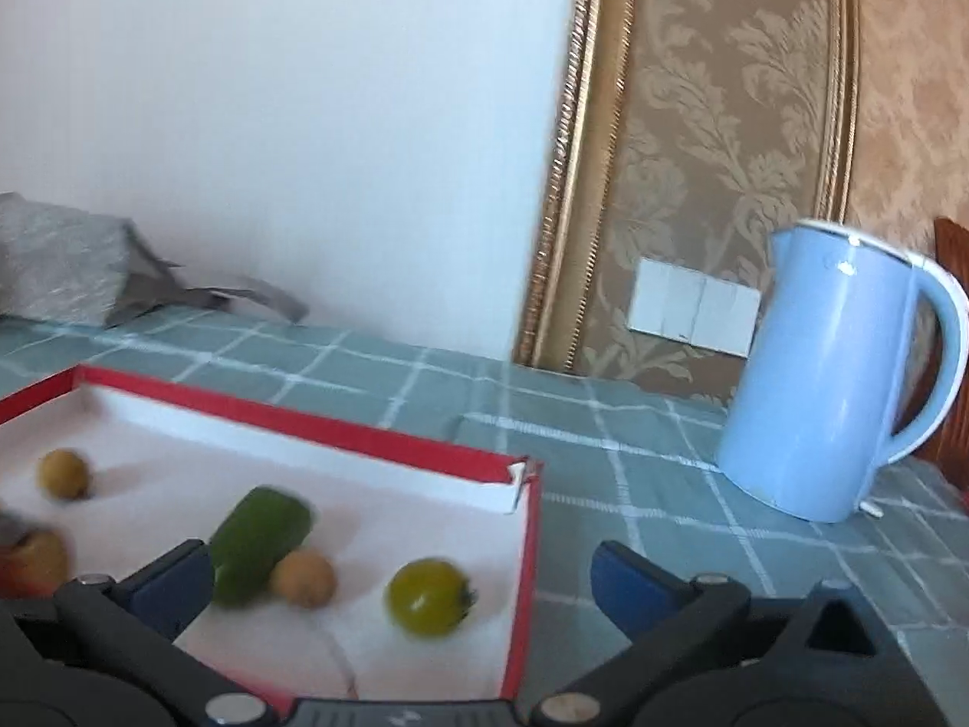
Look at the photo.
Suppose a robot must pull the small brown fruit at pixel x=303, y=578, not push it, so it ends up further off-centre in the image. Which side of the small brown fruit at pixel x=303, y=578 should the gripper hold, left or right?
left
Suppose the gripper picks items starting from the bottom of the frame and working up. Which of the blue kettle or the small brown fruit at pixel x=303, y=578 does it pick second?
the blue kettle
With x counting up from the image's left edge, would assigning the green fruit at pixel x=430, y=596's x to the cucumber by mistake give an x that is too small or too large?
too large
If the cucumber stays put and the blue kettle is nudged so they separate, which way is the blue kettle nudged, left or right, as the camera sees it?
right
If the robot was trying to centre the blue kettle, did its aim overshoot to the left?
yes
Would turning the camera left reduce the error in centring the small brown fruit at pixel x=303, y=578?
yes
